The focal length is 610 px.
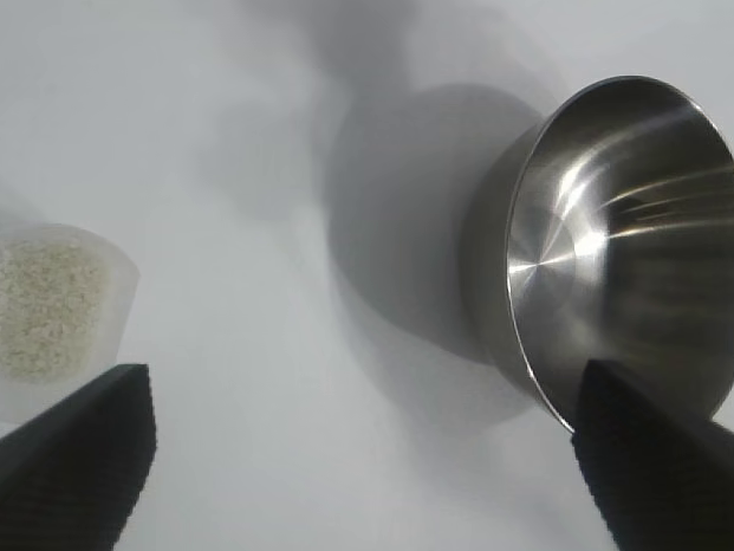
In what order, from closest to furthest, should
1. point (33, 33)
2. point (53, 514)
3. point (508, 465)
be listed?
1. point (53, 514)
2. point (33, 33)
3. point (508, 465)

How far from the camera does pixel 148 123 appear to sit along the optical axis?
0.312 meters

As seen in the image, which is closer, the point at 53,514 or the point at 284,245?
the point at 53,514

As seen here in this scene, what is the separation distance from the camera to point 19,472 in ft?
0.269

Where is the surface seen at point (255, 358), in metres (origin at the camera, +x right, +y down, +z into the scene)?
(-0.061, 0.046, 0.337)

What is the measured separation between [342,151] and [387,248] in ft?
0.208

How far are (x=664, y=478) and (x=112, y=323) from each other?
0.892 ft

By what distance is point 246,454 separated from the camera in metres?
0.336

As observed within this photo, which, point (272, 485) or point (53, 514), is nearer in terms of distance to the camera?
point (53, 514)

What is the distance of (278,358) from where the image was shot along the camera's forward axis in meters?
0.342

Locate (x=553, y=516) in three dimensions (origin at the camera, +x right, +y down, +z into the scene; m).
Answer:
(0.128, 0.165, 0.424)

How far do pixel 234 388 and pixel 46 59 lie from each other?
187mm

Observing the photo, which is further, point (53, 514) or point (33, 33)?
point (33, 33)

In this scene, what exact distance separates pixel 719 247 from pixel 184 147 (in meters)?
0.305

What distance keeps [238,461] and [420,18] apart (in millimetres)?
283

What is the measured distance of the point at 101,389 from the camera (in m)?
0.106

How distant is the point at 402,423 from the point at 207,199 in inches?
6.89

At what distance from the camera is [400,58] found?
0.373 metres

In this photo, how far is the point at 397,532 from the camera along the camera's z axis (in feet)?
1.226

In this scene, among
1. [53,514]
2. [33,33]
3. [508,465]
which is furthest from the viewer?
[508,465]

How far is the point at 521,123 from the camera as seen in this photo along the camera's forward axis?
400 mm

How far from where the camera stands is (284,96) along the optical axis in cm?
34.4

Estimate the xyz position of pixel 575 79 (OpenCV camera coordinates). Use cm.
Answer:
(14.3, -13.4, 41.7)
